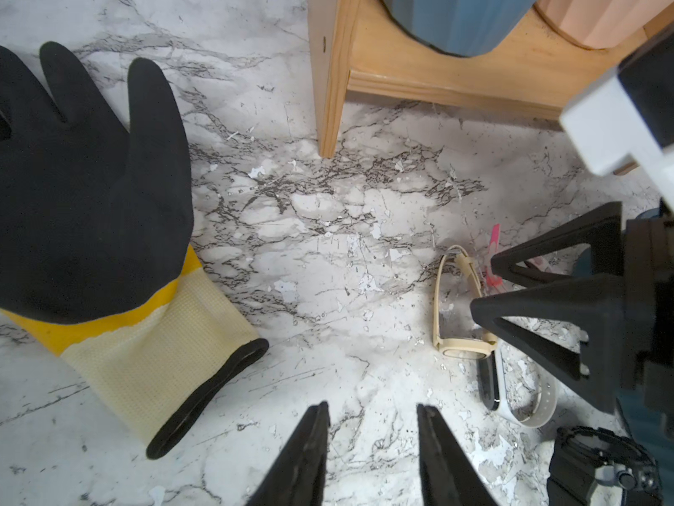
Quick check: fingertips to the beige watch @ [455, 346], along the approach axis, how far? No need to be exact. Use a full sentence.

Looking down the gripper's axis, the fingertips are behind the beige watch @ [455, 346] by 8cm.

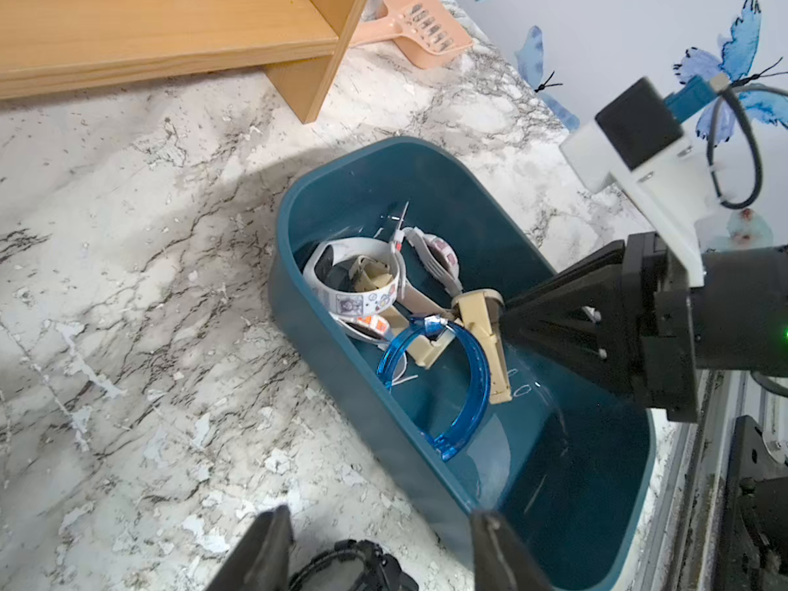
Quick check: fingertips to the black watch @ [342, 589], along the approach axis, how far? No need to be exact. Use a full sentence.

Looking down the gripper's axis, the fingertips are behind the black watch @ [342, 589] by 4cm.

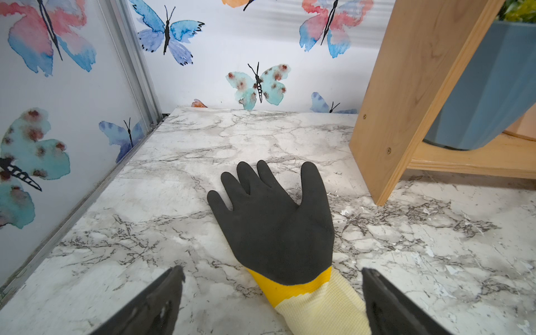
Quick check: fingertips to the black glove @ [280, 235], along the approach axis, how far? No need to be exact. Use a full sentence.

Looking down the gripper's axis, the fingertips are behind the black glove @ [280, 235] by 9cm.

